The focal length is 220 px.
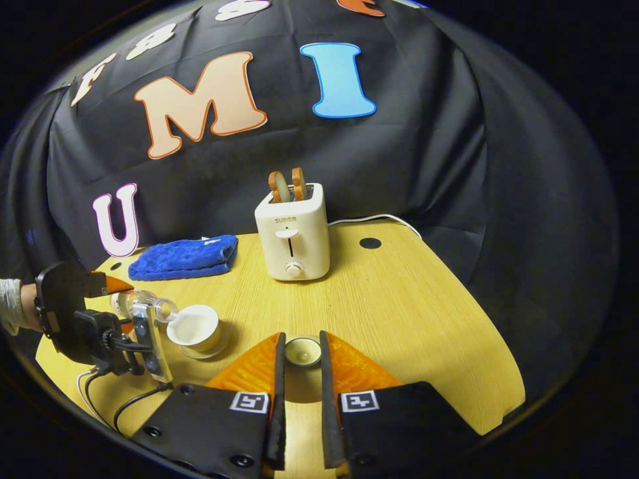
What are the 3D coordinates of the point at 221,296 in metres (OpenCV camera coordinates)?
(-0.201, 0.133, 0.393)

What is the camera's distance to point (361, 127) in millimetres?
493

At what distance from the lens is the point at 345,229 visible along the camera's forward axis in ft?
2.06

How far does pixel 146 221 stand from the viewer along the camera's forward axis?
63.4cm

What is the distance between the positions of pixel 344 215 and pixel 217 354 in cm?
51.7

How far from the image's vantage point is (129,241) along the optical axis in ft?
1.95

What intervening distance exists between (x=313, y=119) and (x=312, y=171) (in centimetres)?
17.0

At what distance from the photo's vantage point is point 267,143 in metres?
0.53

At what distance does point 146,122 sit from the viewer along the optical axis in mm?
382

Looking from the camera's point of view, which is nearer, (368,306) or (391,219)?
(368,306)

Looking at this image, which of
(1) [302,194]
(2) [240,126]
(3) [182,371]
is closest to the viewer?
(3) [182,371]

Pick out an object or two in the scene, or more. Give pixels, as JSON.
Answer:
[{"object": "lid", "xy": [302, 350]}]

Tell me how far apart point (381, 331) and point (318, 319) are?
103 mm

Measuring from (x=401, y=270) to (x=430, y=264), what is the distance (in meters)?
0.07

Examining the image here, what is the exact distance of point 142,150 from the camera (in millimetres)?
471

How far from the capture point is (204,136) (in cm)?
48.6

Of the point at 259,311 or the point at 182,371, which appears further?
the point at 259,311

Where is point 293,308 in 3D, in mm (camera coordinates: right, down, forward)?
(-44, 136, 352)
